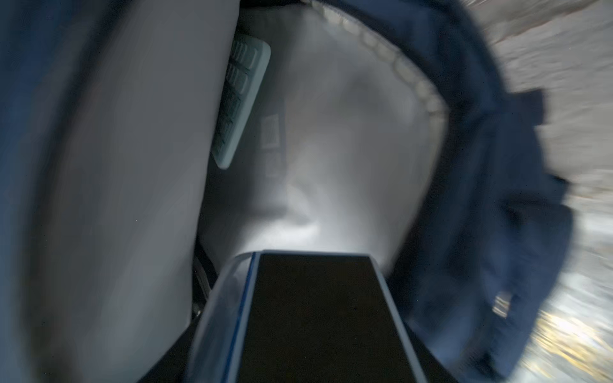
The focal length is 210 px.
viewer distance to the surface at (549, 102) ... 15 centimeters.
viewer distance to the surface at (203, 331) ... 7 centimeters.
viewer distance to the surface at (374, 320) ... 7 centimeters.
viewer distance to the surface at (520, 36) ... 16 centimeters.
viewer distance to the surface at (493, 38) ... 16 centimeters.
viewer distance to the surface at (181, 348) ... 7 centimeters.
